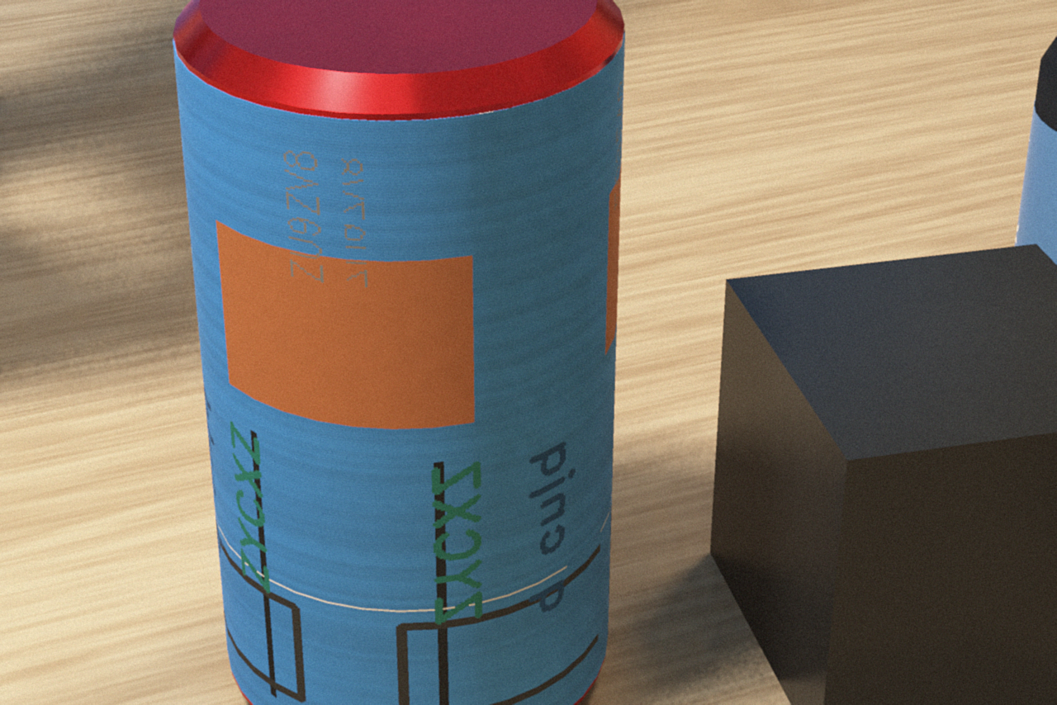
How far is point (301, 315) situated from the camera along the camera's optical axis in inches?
11.67

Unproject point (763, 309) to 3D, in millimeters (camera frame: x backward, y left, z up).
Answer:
(-353, -40, 7)

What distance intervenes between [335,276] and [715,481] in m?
0.116

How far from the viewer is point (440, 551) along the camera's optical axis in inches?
12.39

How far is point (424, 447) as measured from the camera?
1.000 ft

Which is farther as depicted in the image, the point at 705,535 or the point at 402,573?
the point at 705,535

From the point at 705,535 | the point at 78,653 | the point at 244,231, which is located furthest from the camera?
the point at 705,535

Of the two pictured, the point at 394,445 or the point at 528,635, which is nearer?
the point at 394,445

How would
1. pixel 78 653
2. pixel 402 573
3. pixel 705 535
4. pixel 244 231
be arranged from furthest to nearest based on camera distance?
pixel 705 535 > pixel 78 653 > pixel 402 573 > pixel 244 231

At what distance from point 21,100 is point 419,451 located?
30.6 centimetres

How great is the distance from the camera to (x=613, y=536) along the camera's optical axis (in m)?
0.397

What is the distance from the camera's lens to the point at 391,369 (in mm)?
298

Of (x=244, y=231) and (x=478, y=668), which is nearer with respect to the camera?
(x=244, y=231)

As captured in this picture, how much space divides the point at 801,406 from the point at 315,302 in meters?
0.084

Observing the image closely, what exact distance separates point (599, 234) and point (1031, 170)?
16.4cm

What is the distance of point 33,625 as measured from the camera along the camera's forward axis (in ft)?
1.223

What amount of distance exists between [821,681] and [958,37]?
323mm

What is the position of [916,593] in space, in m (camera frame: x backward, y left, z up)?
(-0.330, -0.062, -0.038)

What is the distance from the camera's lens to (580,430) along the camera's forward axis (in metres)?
0.320

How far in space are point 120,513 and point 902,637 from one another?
156mm

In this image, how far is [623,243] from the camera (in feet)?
1.641

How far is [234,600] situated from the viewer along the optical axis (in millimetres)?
340

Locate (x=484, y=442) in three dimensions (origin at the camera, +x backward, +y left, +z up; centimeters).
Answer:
(-30.7, 0.7, -1.3)
